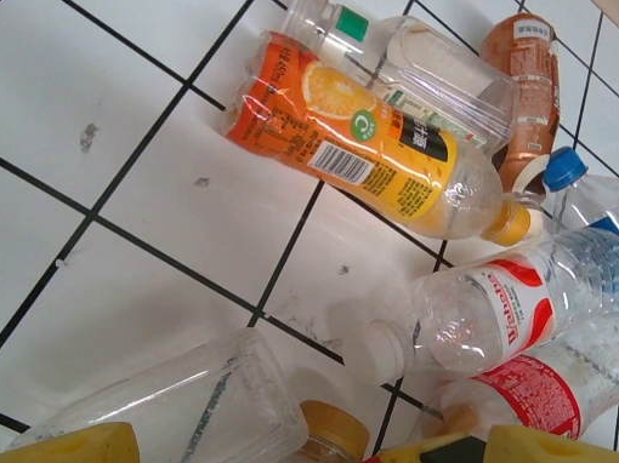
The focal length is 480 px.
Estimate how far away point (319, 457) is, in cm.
22.0
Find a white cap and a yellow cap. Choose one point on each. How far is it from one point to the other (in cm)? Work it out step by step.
White cap: at (373, 354), depth ≈ 23.9 cm
Yellow cap: at (333, 424), depth ≈ 22.5 cm
Gap in the image plane ≈ 3.7 cm
Depth gap = 23.9 - 22.5 = 1.4 cm
Total distance = sqrt(gap in the image plane^2 + depth gap^2) = sqrt(3.7^2 + 1.4^2) = 4.0 cm
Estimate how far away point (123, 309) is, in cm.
23.7
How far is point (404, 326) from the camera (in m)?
0.26
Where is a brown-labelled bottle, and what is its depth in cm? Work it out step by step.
Location: (518, 46)
Edge pixels: (515, 15), (531, 197)
Span in the image = sqrt((531 - 515)^2 + (197 - 15)^2) = 183 px
True span ≈ 13.7 cm
Distance from the camera = focal length * true span / span in the image = 480 * 13.7 / 183 = 35.9 cm
